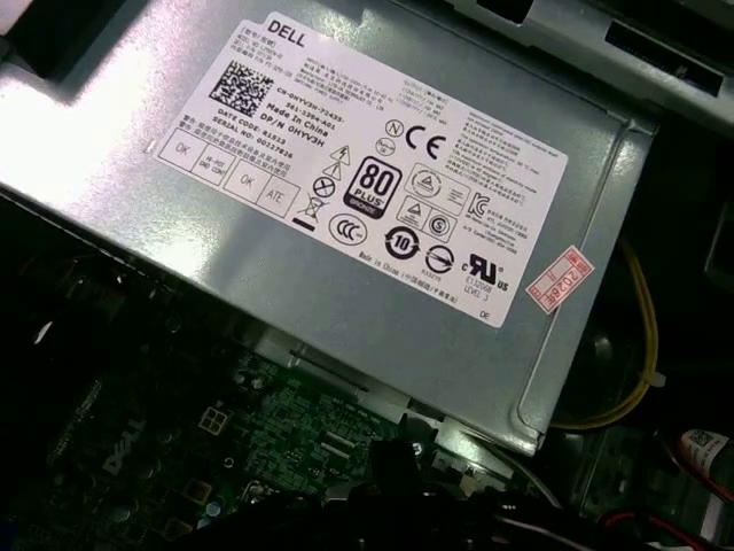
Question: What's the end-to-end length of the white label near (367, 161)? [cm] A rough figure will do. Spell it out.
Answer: eight centimetres

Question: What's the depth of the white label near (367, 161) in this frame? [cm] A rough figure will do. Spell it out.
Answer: nine centimetres

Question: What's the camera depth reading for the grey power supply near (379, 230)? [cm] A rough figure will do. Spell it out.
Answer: nine centimetres

